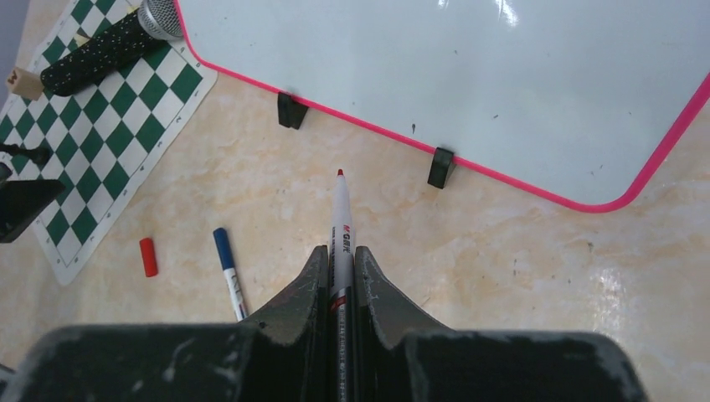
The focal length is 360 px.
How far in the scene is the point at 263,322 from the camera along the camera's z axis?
0.231 feet

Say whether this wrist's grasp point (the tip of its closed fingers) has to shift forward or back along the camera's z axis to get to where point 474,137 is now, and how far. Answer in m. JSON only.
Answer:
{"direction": "forward", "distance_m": 0.095}

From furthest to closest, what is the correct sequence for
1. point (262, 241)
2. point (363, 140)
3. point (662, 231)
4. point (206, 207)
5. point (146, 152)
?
point (146, 152)
point (206, 207)
point (262, 241)
point (363, 140)
point (662, 231)

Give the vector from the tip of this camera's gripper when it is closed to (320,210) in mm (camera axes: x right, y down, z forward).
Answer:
(-28, -14, 179)

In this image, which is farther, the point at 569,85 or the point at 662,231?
the point at 662,231

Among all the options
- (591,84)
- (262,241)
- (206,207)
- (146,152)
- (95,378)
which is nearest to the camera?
(95,378)

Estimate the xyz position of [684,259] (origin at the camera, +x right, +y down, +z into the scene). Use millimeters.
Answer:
(209, 35, 227)

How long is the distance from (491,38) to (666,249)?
0.177 meters

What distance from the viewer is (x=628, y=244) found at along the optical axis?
0.782 feet

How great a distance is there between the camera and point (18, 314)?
47.6 centimetres

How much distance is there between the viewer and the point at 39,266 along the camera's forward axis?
47.3cm

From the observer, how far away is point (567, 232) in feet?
0.829

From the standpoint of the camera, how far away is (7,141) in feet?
1.774

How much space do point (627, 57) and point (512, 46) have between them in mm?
54

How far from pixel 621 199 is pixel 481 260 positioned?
98 millimetres

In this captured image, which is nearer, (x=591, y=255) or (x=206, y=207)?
(x=591, y=255)

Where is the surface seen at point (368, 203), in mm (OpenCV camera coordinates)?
(12, 0, 311)

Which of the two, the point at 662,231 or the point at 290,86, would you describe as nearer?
the point at 662,231

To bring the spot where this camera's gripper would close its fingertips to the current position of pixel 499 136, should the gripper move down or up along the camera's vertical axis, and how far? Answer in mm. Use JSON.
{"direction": "up", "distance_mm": 64}

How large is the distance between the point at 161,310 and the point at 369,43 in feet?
1.115

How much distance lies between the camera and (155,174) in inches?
16.30

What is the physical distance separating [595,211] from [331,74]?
210 mm

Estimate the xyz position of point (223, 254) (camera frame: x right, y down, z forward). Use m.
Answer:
(-0.128, 0.049, 0.350)

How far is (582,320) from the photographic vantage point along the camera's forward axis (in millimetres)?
242

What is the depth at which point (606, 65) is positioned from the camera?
17.8cm

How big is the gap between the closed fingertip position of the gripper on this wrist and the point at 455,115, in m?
0.143

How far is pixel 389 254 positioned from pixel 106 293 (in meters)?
0.346
